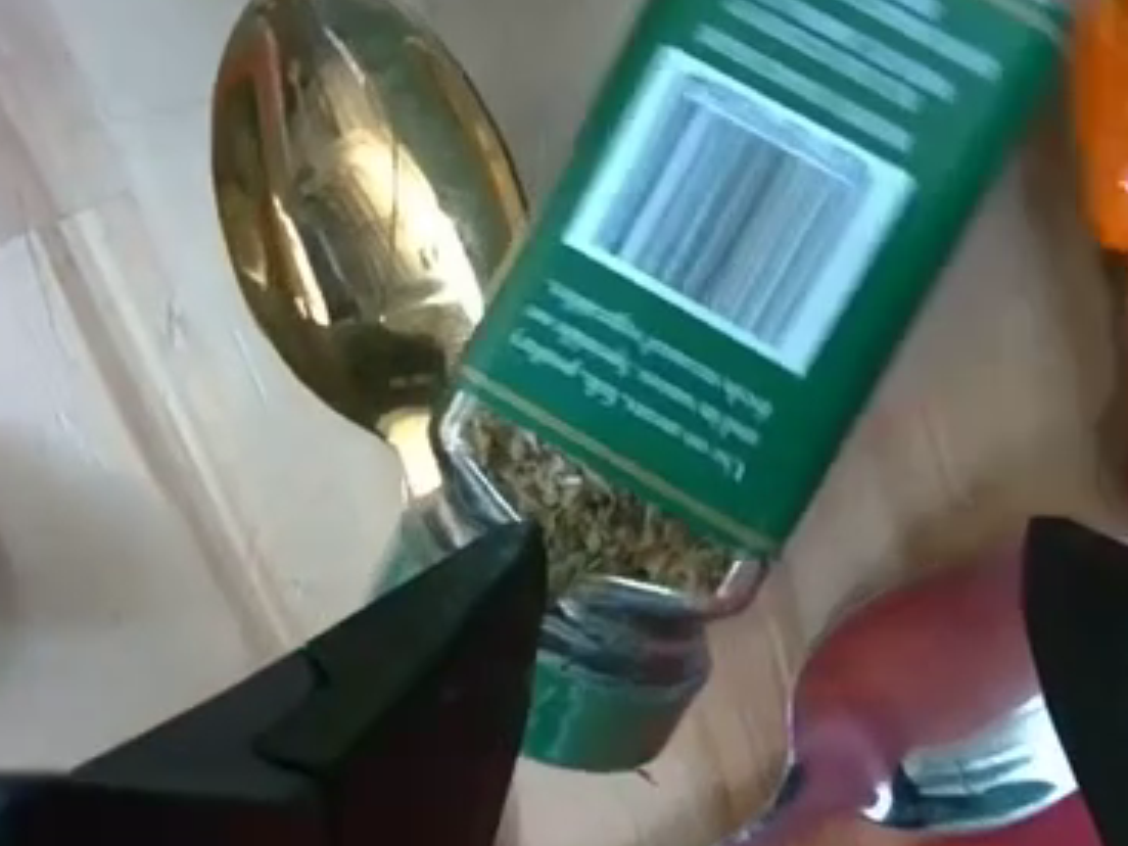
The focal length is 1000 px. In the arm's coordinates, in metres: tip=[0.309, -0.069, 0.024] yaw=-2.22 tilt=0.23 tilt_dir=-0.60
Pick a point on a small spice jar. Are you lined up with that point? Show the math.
Small spice jar: at (829, 87)
Spot straight below the gripper: (784, 558)
Offset right in the picture ≈ 0.004 m
Offset up in the picture ≈ 0.049 m
Picture right, in the arm's axes = (cos(yaw), sin(yaw)) = (cos(-2.22), sin(-2.22)) = (-0.605, -0.797)
Picture up, in the arm's axes = (-sin(yaw), cos(yaw)) = (0.797, -0.605)
Move = offset right × picture right + offset up × picture up = 0.004 × (-0.605, -0.797) + 0.049 × (0.797, -0.605) = (0.037, -0.033) m
Target = tip + move = (0.309, -0.069) + (0.037, -0.033) = (0.346, -0.102) m
Distance to move = √(0.037² + (-0.033)²) = 0.050 m
Lined up (within 0.02 m)? 0.050 ≥ 0.02, so no
